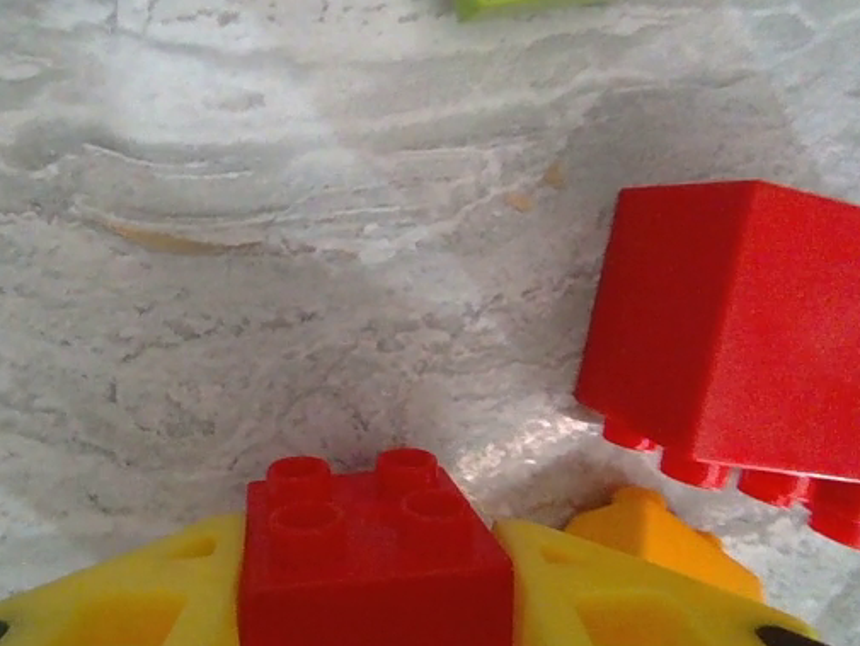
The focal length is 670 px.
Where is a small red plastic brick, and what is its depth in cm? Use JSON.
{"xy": [365, 517], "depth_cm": 8.7}
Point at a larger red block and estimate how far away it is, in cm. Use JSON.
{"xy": [745, 333], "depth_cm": 8.9}
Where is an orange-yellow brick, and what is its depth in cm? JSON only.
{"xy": [651, 527], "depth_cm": 10.9}
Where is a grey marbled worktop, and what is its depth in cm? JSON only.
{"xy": [159, 275], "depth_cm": 10.2}
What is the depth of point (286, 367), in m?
0.108
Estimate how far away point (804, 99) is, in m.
0.121
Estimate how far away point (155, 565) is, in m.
0.075
